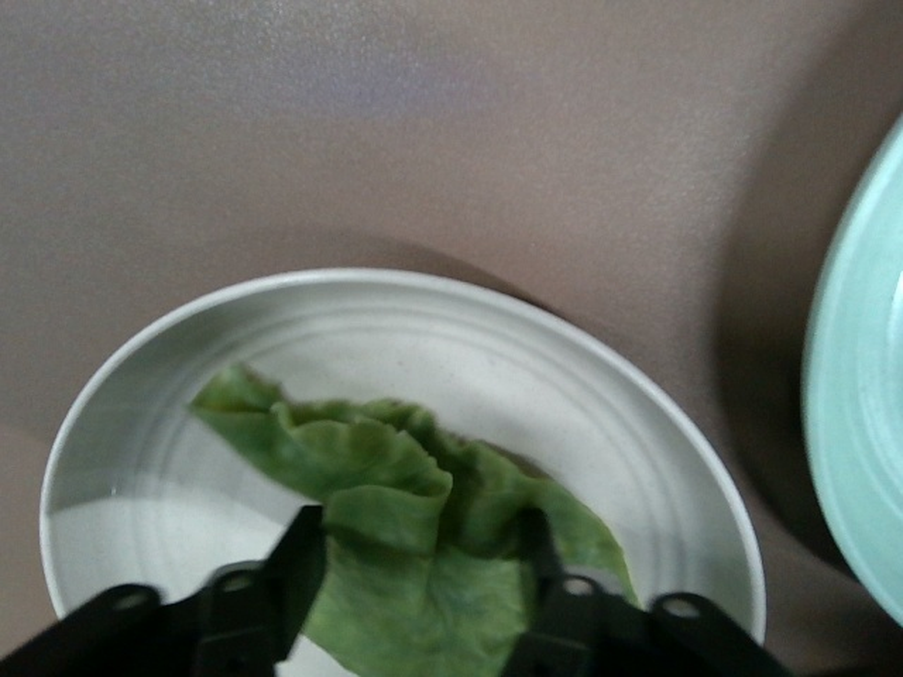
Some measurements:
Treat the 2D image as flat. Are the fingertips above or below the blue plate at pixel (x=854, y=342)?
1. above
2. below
2. below
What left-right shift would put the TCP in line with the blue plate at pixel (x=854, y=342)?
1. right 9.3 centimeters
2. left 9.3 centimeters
1. right 9.3 centimeters
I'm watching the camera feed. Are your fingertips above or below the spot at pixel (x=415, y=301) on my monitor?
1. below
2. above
1. below
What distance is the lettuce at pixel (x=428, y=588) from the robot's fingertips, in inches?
0.6 inches
